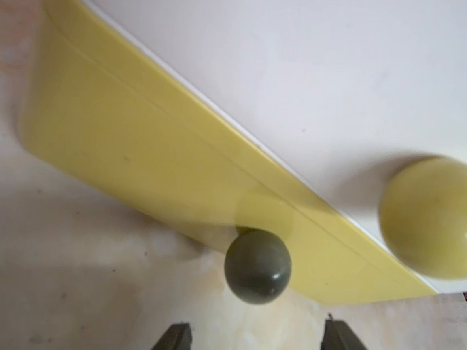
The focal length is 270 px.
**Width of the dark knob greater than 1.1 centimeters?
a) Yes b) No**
a)

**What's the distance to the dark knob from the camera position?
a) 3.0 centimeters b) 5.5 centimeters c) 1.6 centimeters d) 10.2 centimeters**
d)

